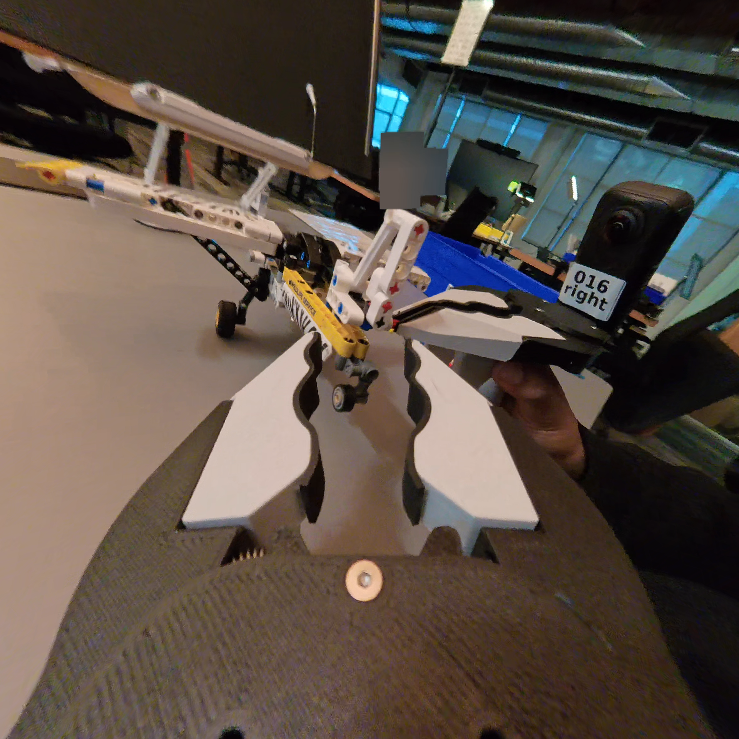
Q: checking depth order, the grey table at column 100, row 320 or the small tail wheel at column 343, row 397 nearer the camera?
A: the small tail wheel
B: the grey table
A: A
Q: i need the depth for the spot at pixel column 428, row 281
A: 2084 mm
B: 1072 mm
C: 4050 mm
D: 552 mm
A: D
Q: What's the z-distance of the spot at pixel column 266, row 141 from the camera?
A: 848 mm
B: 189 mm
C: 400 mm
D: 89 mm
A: C
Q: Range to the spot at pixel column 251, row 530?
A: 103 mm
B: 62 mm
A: B
